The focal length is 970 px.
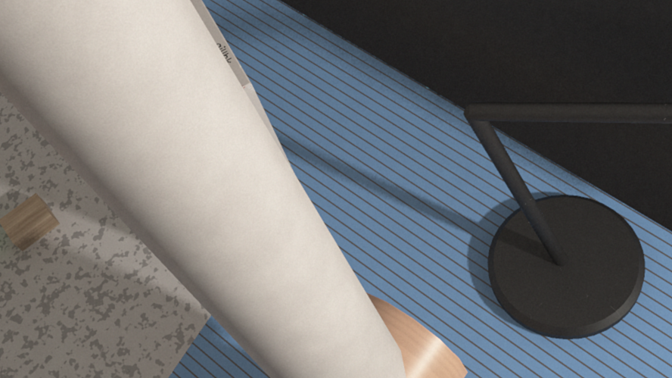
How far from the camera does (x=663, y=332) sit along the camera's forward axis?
2.449 ft

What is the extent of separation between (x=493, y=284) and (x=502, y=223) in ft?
0.182

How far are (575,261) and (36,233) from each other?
48.2cm

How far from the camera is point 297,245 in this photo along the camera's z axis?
1.337 ft

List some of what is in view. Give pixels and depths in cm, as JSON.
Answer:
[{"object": "block", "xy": [29, 222], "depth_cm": 88.5}]

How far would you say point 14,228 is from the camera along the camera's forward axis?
2.903ft

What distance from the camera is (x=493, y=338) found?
0.770m

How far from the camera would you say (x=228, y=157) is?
1.136ft

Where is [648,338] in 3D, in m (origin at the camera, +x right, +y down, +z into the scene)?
(0.241, 0.116, 0.746)

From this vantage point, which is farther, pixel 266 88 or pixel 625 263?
pixel 266 88

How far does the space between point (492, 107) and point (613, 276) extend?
23.3cm

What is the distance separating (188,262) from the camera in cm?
38.4

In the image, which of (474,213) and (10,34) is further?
(474,213)

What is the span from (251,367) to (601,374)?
0.916 feet

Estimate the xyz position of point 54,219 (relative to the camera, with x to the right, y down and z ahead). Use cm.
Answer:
(-26.0, 2.8, 89.2)

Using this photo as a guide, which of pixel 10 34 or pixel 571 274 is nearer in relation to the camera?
pixel 10 34

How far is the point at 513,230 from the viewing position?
79.1 centimetres

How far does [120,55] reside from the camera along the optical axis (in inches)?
11.40
